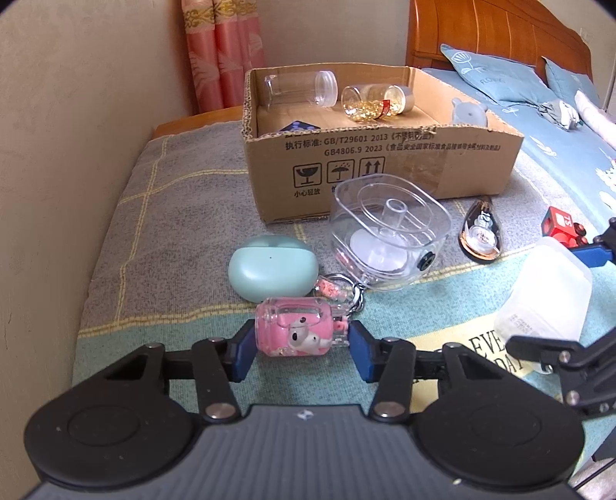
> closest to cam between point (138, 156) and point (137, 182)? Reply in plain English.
Point (137, 182) is closer to the camera.
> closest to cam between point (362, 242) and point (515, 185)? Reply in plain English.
Point (362, 242) is closer to the camera.
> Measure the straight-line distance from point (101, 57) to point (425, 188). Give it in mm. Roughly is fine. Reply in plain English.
Just about 389 mm.
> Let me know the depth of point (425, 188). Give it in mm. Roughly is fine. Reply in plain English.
About 228 mm.
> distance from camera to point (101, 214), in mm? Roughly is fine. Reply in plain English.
About 240 mm.
